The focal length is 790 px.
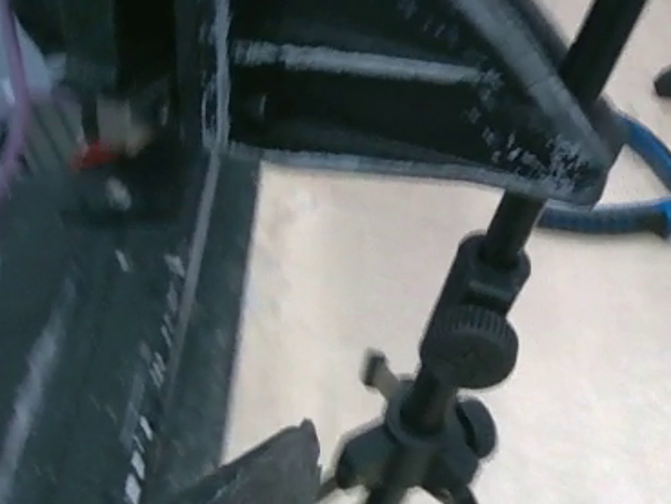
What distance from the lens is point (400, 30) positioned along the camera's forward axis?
15.7cm

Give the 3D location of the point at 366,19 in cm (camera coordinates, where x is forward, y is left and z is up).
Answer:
(15.8, -0.6, 4.6)

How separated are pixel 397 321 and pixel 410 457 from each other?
0.748 ft

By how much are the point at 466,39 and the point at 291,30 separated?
0.113 ft

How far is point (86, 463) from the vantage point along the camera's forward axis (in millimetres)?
426

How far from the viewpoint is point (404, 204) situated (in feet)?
1.708

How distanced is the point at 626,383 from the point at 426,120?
290 millimetres

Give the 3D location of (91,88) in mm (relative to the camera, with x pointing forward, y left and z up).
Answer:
(155, 42, 29)

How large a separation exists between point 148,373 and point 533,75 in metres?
0.350

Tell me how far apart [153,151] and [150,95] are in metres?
0.425

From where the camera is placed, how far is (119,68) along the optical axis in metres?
0.155

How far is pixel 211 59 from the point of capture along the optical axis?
0.157 m

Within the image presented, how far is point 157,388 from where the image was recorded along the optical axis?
1.485 ft

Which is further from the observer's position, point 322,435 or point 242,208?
point 242,208

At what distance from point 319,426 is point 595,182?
0.945 feet

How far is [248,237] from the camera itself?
0.523 meters

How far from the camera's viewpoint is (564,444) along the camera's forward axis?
387 mm

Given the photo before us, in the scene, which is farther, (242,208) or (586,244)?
(242,208)

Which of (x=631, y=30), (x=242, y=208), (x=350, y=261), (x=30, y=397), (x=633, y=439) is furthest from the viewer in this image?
(x=242, y=208)

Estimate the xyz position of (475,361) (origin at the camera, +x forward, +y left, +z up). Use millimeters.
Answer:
(185, -33, -26)

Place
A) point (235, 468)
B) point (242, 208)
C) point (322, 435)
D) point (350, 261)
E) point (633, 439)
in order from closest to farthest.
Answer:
point (235, 468), point (633, 439), point (322, 435), point (350, 261), point (242, 208)

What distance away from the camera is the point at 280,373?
447mm
